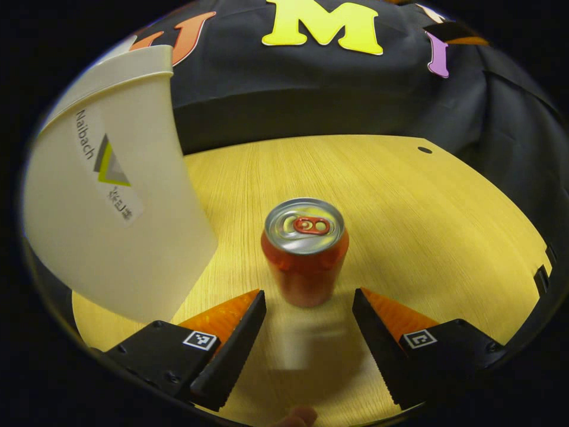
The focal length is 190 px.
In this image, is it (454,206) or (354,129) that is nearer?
(454,206)

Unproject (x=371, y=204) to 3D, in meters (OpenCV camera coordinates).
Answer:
(0.134, -0.016, 0.270)

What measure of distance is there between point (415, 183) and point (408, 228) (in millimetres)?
153

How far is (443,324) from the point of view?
5.6 cm

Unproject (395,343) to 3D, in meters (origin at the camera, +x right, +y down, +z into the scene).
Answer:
(0.052, 0.074, 0.060)

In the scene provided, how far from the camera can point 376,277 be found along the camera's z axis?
177mm

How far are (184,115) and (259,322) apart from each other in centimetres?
52.0

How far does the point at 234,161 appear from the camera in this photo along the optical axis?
42.3 cm

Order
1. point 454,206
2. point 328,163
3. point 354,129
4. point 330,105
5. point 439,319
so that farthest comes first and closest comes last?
point 354,129 → point 330,105 → point 328,163 → point 454,206 → point 439,319

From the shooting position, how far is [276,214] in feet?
0.390

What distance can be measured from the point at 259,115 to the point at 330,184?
30.1 cm

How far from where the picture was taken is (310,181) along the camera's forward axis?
13.06 inches

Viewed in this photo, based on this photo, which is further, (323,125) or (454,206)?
(323,125)

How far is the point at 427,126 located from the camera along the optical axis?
0.493 m

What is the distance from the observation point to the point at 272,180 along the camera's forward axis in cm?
34.6

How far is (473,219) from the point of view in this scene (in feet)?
0.729

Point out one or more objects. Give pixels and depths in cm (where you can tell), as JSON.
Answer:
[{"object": "wooden desktop", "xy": [408, 225], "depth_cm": 22.8}, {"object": "white garbage bin", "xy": [118, 201]}, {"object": "red pop can", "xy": [306, 252], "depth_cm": 9.9}]

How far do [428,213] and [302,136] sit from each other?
41.2 cm
